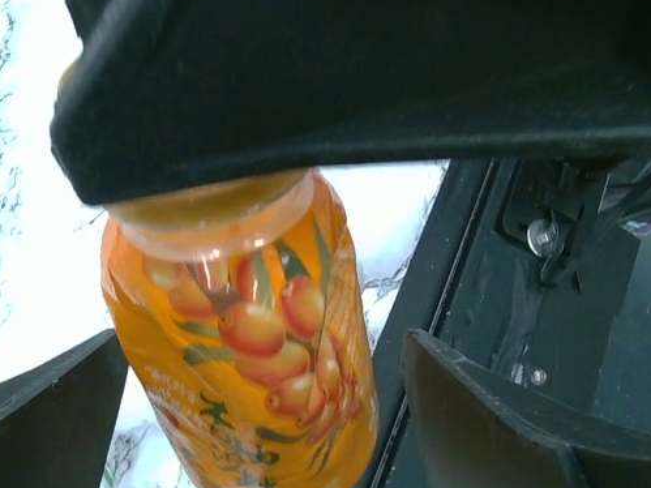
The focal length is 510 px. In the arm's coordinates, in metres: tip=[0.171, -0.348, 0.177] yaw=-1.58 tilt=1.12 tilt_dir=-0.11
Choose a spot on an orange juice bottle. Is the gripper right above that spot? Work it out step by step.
Orange juice bottle: at (231, 287)
Where the gripper would land: (263, 342)
Offset right in the picture ≈ -0.016 m
Offset up in the picture ≈ 0.002 m
Picture right, in the arm's axes = (cos(yaw), sin(yaw)) = (cos(-1.58), sin(-1.58)) = (-0.009, -1.000)
Picture up, in the arm's axes = (-sin(yaw), cos(yaw)) = (1.000, -0.009)
Move = offset right × picture right + offset up × picture up = -0.016 × (-0.009, -1.000) + 0.002 × (1.000, -0.009) = (0.002, 0.016) m
Target = tip + move = (0.171, -0.348) + (0.002, 0.016) = (0.173, -0.332) m
Distance to move = √(0.002² + 0.016²) = 0.016 m
Lined up (within 0.02 m)? 0.016 < 0.02, so yes
